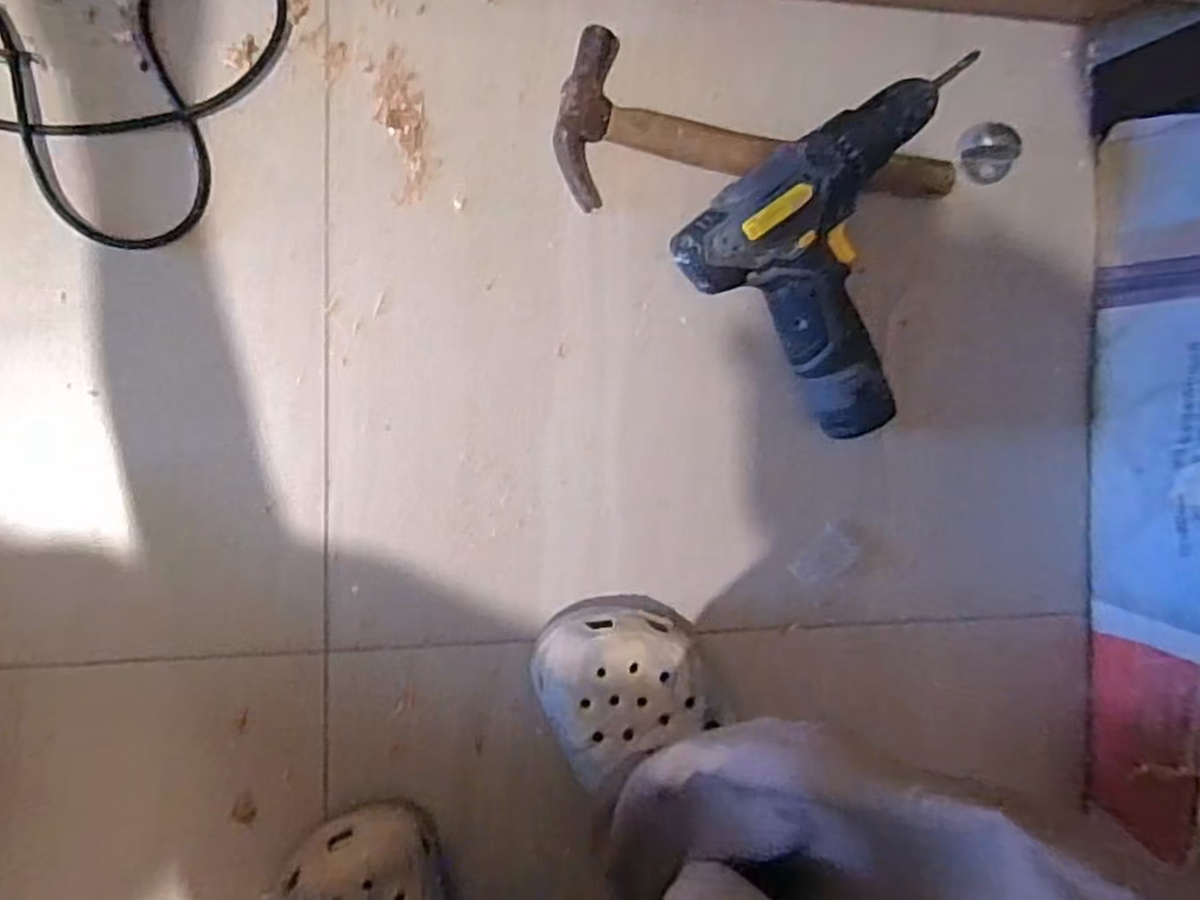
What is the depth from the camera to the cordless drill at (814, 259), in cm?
52.9
